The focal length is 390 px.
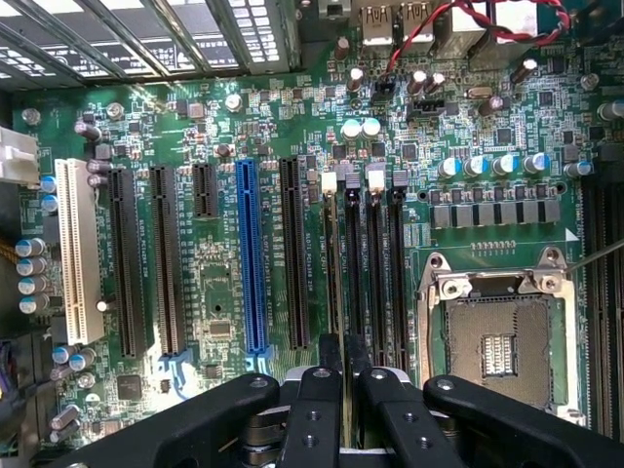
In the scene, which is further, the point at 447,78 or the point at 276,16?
the point at 447,78

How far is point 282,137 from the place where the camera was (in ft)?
0.614

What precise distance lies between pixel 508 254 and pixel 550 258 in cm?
2.1

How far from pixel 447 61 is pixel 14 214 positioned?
0.225 m

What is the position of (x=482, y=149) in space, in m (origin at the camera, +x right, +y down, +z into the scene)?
(0.083, -0.043, 0.185)

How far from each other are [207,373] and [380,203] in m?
0.120

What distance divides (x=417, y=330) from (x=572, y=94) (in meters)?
0.137

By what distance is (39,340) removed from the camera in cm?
18.1

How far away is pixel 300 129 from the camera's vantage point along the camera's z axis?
0.187 metres

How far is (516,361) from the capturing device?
0.610 feet

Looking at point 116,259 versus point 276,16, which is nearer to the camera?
point 276,16

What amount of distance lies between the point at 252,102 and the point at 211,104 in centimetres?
2.0

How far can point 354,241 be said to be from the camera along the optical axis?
0.185 metres

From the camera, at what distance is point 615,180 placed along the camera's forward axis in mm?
175

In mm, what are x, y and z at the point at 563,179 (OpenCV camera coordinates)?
(122, -29, 185)

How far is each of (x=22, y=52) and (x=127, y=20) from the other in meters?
0.056

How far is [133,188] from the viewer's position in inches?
7.35

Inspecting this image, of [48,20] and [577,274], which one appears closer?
[48,20]

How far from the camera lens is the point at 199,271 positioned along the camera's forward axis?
0.623ft

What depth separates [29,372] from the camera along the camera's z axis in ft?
0.573

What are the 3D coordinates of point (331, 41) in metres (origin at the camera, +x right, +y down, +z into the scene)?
(0.010, -0.095, 0.185)
